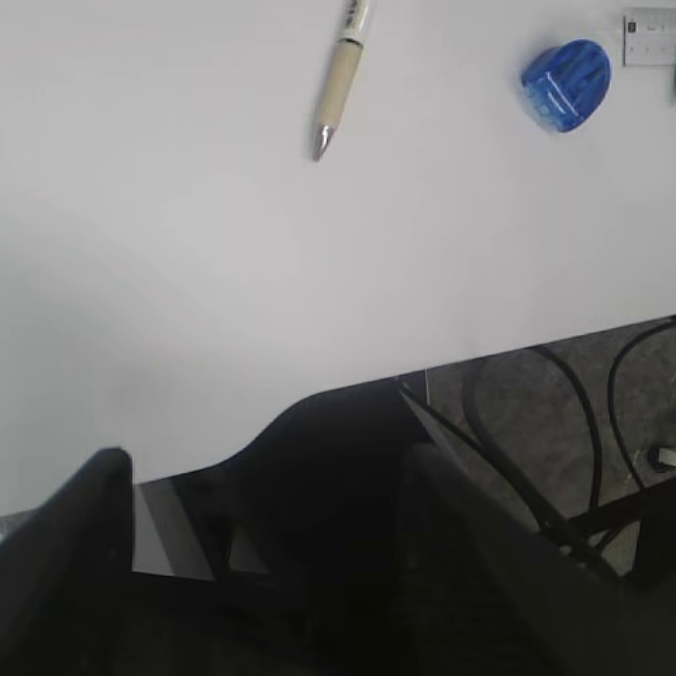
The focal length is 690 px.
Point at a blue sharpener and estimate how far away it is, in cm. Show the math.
Location: (565, 85)
Edges: (542, 51), (592, 112)
Apparent span = sqrt((592 - 542)^2 + (112 - 51)^2) = 79 px
True span: about 3.9 cm
Depth = focal length * true span / apparent span = 690 * 3.9 / 79 = 34.1 cm
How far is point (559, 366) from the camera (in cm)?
125.2
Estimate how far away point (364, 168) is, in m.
0.33
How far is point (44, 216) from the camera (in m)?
0.29
